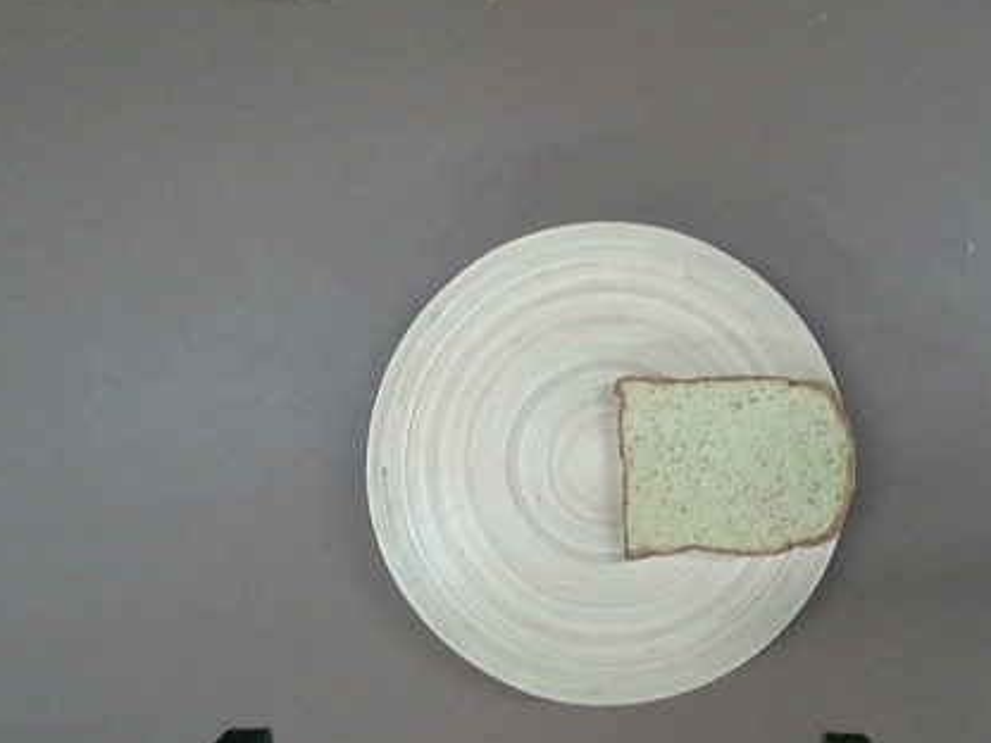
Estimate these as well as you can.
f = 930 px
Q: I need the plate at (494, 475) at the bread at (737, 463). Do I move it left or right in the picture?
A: Right.
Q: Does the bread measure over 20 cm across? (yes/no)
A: No.
